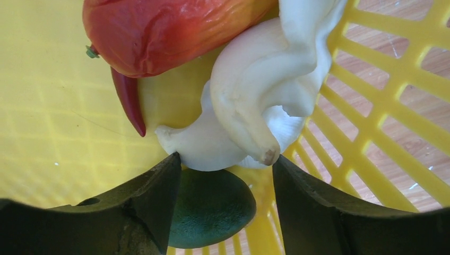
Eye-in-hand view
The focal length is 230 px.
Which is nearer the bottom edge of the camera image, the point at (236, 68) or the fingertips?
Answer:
the fingertips
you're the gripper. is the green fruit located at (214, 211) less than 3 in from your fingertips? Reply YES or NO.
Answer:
YES
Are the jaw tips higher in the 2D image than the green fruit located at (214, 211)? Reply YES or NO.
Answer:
YES
